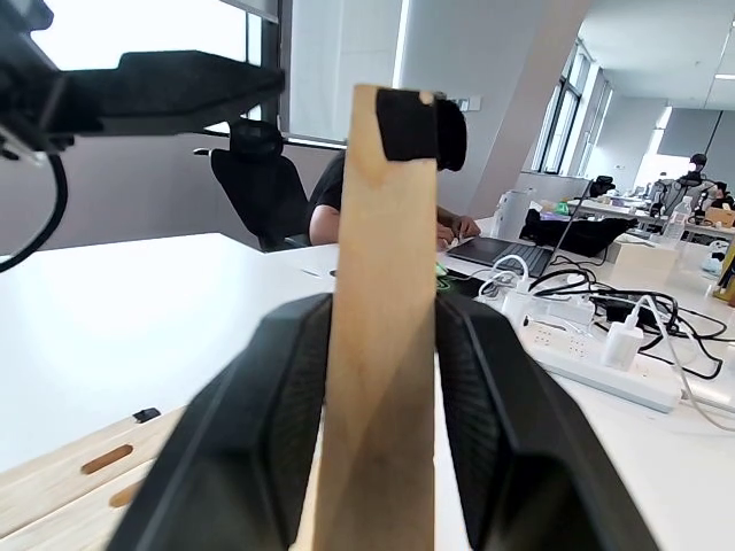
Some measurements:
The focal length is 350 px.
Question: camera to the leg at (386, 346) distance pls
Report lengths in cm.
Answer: Somewhere near 8.8 centimetres.

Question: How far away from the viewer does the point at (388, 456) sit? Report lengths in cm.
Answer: Approximately 8.3 centimetres.

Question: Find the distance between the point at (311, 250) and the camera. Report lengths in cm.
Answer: The point at (311, 250) sits about 82.1 centimetres away.

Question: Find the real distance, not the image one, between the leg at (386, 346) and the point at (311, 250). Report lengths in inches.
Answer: About 29.8 inches.

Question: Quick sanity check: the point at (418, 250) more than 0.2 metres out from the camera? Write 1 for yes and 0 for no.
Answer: 0

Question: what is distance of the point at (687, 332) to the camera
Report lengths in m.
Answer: It's roughly 0.607 metres from the lens.

